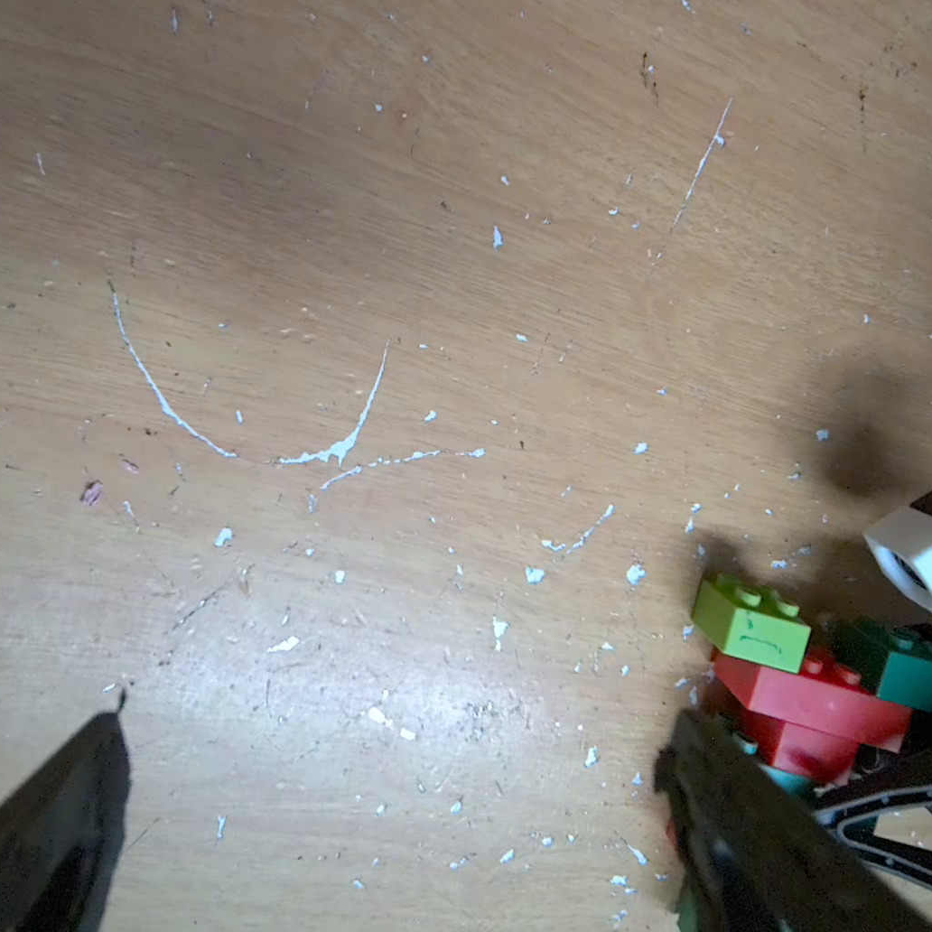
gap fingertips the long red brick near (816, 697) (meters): 0.259
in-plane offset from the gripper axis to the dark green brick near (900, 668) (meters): right by 0.225 / down by 0.127
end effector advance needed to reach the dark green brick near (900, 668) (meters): 0.119
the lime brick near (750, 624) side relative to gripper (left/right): right
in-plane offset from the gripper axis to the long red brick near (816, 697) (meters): right by 0.188 / down by 0.137
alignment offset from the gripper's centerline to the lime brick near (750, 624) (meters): right by 0.156 / down by 0.108
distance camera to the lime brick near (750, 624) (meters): 0.255
